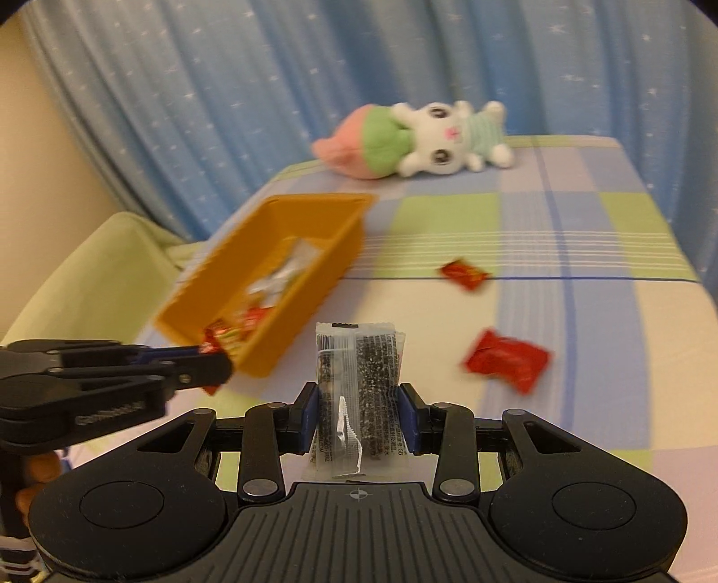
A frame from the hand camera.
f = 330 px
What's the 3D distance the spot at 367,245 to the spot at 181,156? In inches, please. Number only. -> 39.1
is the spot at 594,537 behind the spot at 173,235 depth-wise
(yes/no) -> no
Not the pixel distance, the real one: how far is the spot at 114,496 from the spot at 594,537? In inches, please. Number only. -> 3.4
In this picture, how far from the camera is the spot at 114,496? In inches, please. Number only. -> 1.7
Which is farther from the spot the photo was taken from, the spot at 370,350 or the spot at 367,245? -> spot at 367,245
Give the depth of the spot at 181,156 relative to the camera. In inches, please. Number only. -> 39.7
